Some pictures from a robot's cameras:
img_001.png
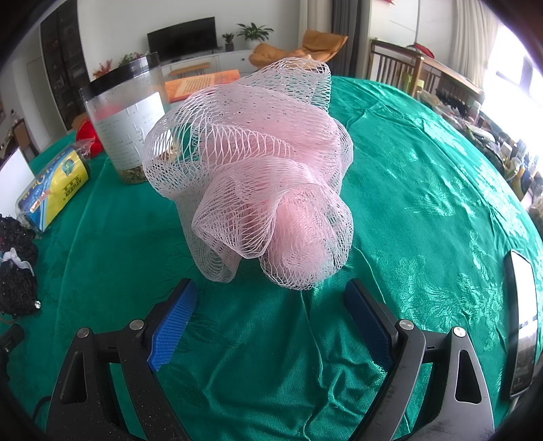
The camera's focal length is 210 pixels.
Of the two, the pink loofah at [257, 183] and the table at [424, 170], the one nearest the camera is the pink loofah.
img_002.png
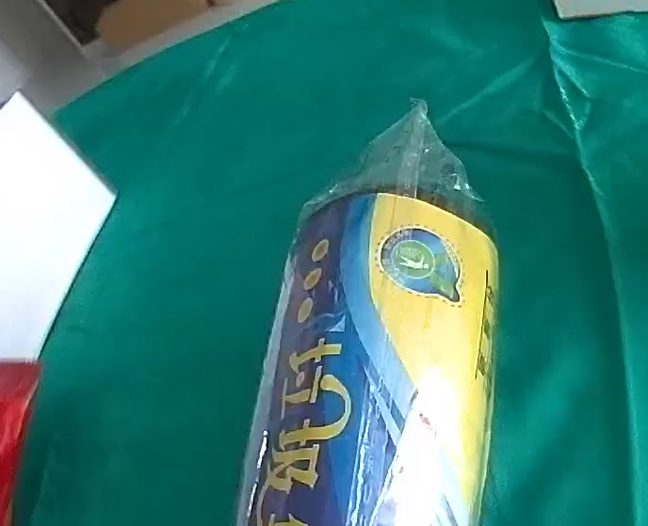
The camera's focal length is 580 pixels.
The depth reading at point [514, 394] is 153 mm.
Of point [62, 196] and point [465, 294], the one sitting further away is point [62, 196].
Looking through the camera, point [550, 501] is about 129 mm away.
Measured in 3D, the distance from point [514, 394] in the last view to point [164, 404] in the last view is 132 mm.
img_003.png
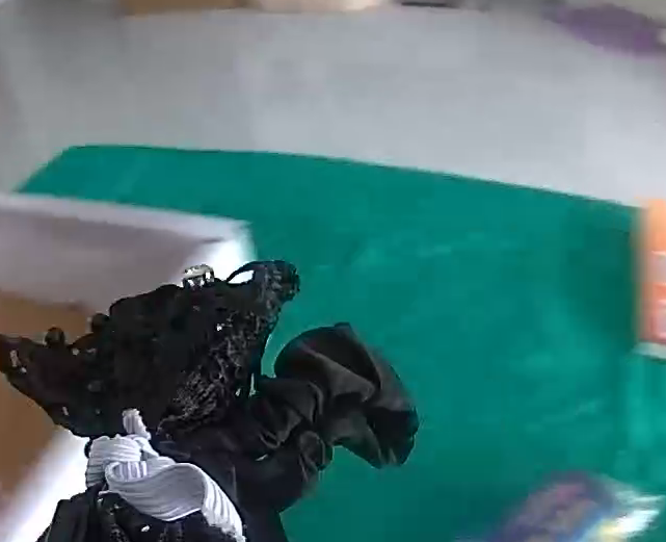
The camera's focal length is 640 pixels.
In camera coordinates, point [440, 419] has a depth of 392 mm.
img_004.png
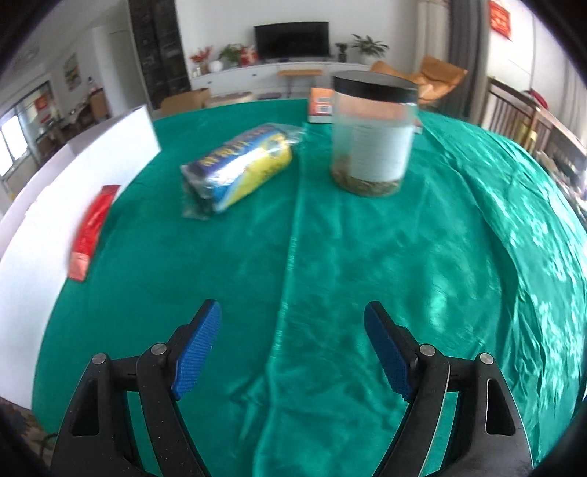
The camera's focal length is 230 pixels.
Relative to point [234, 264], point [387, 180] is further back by 36 mm.
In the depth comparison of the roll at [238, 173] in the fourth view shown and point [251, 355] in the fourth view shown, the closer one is point [251, 355] in the fourth view shown.
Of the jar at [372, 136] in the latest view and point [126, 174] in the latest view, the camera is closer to the jar at [372, 136] in the latest view.
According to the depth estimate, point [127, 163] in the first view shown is 160 mm from the camera.
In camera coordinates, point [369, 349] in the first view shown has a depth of 73 mm.
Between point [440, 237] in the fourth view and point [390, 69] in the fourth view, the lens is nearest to point [440, 237] in the fourth view.
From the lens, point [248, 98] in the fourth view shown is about 2165 mm away.
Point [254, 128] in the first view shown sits 88 mm from the camera.
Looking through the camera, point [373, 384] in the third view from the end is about 94 mm away.
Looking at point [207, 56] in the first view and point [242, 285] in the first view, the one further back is point [207, 56] in the first view.
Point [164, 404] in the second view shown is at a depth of 214 mm.
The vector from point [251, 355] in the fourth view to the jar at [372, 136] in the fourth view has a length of 191 mm.
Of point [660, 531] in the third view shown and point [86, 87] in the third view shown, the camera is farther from point [86, 87] in the third view shown.
